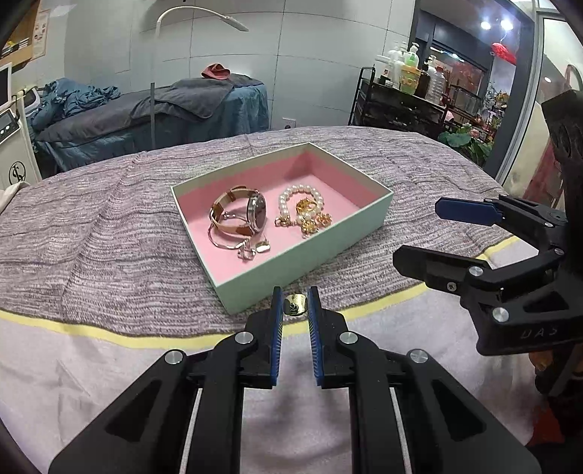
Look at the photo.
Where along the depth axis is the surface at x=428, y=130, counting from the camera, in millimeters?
775 mm
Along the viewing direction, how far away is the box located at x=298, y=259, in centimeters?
18.7 cm
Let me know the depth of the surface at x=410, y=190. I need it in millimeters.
316 mm
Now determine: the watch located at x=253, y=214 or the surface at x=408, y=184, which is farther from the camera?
the surface at x=408, y=184
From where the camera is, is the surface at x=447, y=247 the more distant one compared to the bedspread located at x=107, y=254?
yes
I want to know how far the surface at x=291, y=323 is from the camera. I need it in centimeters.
17.8 cm
